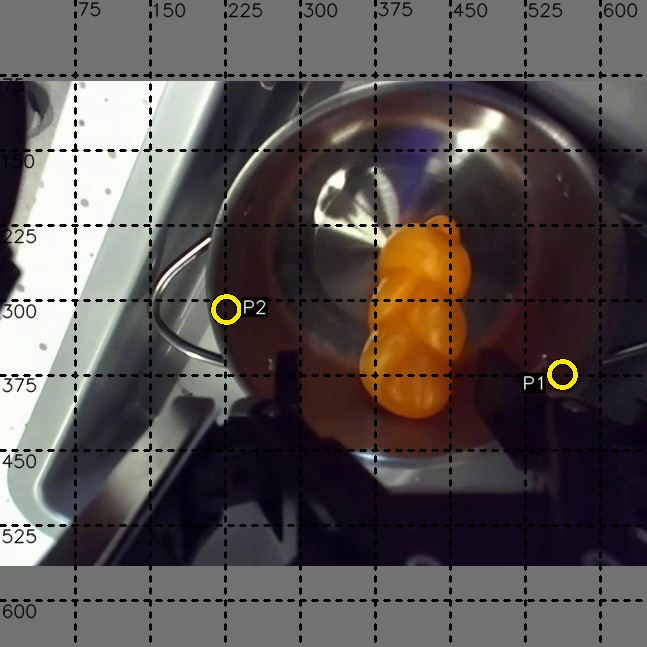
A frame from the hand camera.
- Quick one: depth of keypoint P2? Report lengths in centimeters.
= 16.1
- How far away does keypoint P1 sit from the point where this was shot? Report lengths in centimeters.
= 15.3
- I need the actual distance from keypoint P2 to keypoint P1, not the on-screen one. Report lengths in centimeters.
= 10.7
